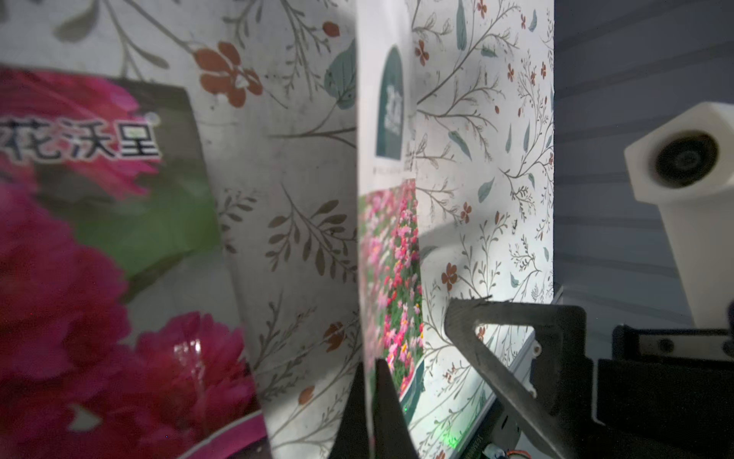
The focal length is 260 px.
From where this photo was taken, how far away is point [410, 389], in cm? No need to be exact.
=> Approx. 16 cm
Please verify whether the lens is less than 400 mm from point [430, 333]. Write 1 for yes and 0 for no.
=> 1
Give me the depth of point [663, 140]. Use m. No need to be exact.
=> Approx. 0.11 m
